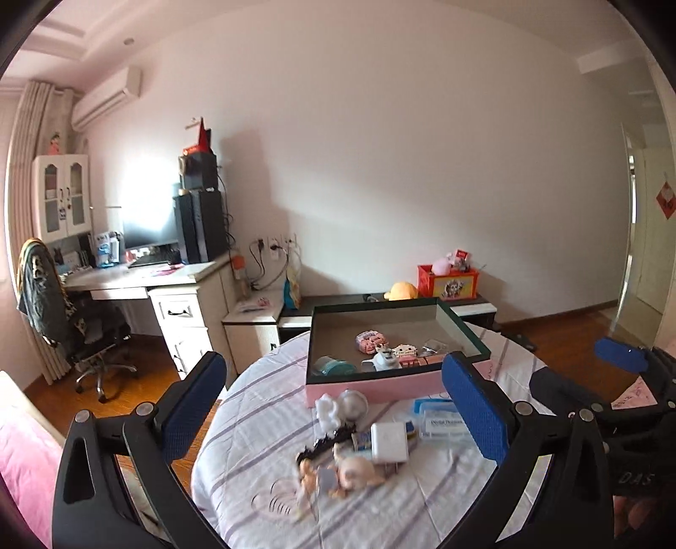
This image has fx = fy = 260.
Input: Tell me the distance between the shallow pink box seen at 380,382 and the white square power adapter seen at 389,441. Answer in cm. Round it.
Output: I'd say 9 centimeters.
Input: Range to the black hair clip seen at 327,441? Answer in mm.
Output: I'd estimate 267 millimeters.
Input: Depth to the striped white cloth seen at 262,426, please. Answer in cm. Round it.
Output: That's 30 centimeters.
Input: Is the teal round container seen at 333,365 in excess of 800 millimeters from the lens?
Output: no
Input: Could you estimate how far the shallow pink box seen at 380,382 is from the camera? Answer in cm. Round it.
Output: 33 centimeters.
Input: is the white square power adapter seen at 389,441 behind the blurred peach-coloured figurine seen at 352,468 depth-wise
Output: yes
